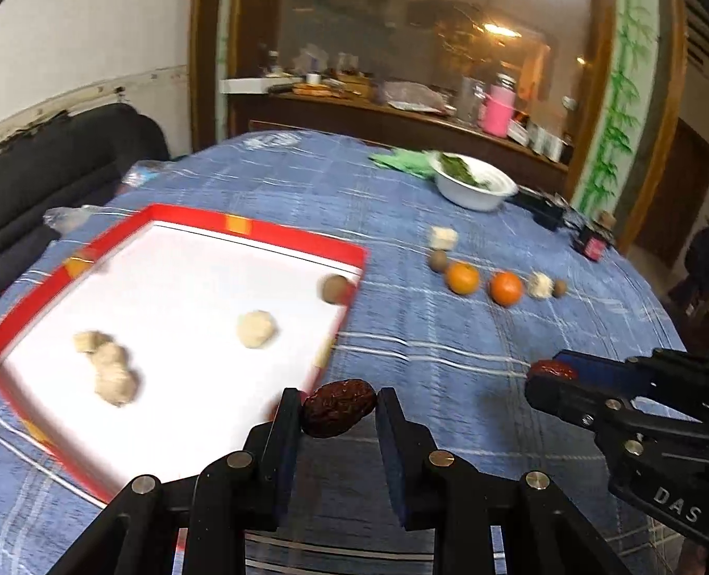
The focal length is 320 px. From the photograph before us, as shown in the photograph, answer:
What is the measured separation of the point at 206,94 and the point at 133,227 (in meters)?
1.250

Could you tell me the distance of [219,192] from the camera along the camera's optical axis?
1.250 ft

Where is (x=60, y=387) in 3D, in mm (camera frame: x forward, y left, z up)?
(147, 209, -65)

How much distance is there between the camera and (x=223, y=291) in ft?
0.829

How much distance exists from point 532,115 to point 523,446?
40.68 inches

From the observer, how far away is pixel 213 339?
21.2cm

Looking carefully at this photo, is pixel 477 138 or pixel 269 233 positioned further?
pixel 477 138

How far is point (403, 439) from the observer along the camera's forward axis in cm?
8.6

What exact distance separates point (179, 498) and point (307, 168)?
1.761 feet

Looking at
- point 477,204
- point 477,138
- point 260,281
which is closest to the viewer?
point 260,281

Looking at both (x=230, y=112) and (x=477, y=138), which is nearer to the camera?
(x=477, y=138)

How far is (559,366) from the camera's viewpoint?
13.7cm

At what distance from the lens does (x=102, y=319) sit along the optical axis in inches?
7.99

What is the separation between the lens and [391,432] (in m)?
0.091

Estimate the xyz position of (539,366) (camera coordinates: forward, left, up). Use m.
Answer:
(0.142, -0.096, -0.038)

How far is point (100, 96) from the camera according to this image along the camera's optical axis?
84.7cm

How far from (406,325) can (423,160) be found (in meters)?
0.470
